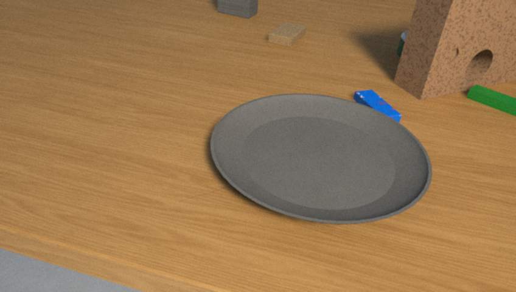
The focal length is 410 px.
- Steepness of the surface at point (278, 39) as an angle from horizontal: 90°
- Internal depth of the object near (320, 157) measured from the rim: 1.4 cm
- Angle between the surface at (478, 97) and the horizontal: 89°
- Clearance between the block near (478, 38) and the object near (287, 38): 16.9 cm
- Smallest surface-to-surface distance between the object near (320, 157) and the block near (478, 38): 9.9 cm
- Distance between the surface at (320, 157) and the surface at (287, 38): 29.3 cm
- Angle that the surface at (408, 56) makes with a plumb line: 0°
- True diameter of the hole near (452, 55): 1.9 cm
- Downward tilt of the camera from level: 35°
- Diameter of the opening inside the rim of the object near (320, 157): 20.1 cm
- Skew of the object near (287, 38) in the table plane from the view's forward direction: 22°
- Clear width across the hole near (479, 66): 4.6 cm
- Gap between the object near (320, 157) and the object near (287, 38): 18.5 cm
